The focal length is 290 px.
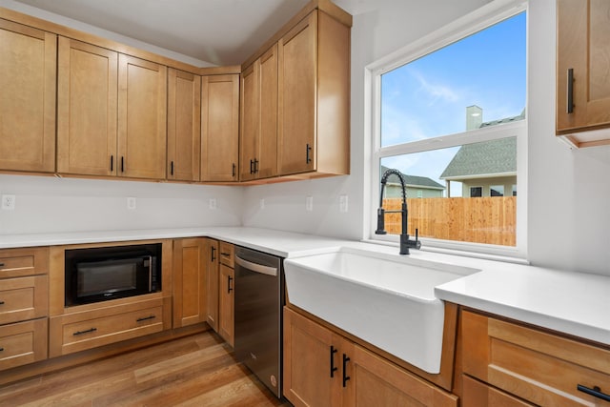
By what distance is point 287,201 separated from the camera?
272 cm

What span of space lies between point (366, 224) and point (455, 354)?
45.7 inches

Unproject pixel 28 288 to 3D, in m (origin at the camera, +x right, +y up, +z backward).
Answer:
(-1.82, -0.56, -1.91)

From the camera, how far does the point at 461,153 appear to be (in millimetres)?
1605

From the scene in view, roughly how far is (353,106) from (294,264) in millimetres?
1243

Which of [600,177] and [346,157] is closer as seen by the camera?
[600,177]

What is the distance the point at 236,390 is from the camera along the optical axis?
1.83m

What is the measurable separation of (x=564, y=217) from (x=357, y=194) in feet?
3.62

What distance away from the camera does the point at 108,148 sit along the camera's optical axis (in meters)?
2.39

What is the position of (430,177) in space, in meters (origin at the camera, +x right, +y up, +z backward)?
(0.76, 0.16, -1.76)

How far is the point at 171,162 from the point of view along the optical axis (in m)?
2.68

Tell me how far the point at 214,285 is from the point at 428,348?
194cm

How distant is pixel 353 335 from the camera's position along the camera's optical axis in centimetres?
120

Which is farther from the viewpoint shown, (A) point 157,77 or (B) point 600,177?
(A) point 157,77

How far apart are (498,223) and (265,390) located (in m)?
1.67

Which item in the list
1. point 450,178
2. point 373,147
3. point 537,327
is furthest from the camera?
point 373,147

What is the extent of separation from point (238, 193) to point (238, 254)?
59.7 inches

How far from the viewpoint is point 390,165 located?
1.97 metres

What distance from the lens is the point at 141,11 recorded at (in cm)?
237

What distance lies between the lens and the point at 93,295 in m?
2.14

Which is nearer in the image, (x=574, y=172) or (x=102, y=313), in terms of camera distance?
(x=574, y=172)

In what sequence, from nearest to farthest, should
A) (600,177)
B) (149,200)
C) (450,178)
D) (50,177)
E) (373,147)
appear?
(600,177)
(450,178)
(373,147)
(50,177)
(149,200)

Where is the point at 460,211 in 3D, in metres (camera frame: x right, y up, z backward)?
(0.86, -0.04, -1.61)
